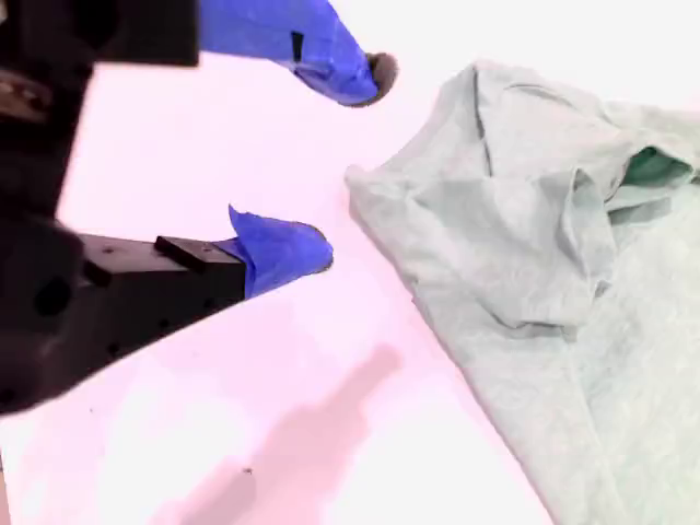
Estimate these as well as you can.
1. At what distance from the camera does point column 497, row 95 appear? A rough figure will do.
about 218 mm
